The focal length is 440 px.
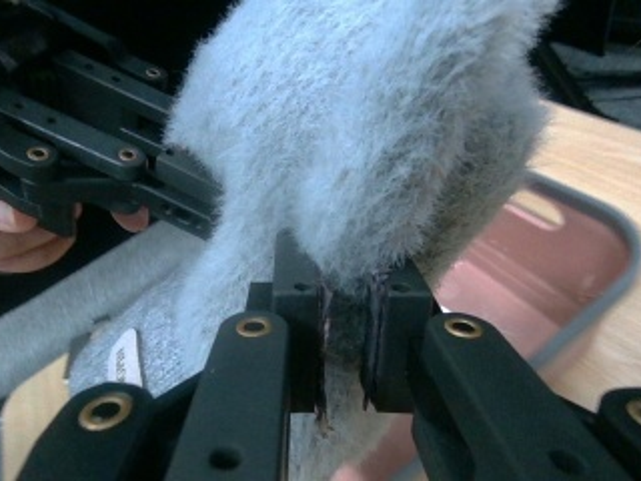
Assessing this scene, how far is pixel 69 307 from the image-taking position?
1.339 metres

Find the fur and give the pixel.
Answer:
(367,129)

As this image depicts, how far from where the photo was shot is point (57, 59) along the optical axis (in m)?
0.152

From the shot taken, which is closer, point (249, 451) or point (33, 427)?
point (249, 451)

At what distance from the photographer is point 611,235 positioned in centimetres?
24.5

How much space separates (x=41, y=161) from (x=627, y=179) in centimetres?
40.3

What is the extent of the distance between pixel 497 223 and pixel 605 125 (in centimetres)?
17.3

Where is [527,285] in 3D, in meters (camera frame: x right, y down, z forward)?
(0.146, 0.032, 0.319)

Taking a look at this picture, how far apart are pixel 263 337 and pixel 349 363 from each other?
36 millimetres

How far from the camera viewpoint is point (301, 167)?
109 millimetres

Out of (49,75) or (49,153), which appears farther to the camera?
(49,75)

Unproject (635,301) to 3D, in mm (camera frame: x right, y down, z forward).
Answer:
(204, 40, 296)

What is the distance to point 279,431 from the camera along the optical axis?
5.0 centimetres

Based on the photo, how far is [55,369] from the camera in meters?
0.385

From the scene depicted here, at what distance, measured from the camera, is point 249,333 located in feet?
0.227

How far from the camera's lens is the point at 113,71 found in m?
0.159

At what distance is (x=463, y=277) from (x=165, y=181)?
258 mm

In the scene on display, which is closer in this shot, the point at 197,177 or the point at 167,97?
the point at 197,177
